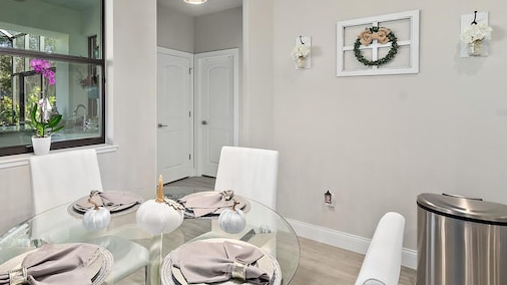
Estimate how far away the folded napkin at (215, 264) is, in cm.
109.6
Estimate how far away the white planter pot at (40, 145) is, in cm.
230.1
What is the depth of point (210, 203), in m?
1.788
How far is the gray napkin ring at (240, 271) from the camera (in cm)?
104.1
